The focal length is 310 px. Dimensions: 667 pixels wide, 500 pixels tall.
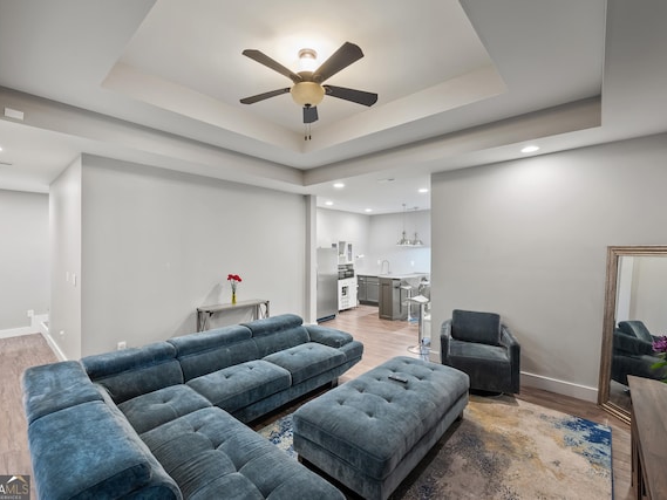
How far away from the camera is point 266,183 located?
15.5 feet

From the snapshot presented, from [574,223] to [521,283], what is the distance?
2.75ft

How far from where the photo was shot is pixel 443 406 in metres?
2.32

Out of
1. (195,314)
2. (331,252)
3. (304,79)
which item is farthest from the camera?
(331,252)

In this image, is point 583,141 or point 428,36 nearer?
point 428,36

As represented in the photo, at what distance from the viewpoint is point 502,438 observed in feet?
8.37

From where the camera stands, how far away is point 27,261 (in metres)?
5.47

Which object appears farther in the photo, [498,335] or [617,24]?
[498,335]

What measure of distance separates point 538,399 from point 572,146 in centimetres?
263

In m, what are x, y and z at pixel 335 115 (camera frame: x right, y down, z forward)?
(0.02, -1.51, 3.48)

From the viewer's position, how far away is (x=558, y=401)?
10.6ft

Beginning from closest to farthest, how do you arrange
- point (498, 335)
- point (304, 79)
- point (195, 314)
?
point (304, 79)
point (498, 335)
point (195, 314)

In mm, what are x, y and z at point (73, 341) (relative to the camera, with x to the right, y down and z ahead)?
(-2966, 1040, 3510)

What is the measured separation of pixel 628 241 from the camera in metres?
3.01

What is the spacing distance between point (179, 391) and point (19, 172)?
163 inches

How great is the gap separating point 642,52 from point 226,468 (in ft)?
10.1

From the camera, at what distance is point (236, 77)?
106 inches

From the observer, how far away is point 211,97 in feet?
10.1

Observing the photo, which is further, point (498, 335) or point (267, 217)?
point (267, 217)

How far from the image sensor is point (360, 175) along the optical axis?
13.9 ft

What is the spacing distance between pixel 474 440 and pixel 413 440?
908 mm

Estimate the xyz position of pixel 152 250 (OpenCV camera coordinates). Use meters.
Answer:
(-2.24, 0.00, 3.82)

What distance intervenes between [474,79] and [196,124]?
8.56 feet
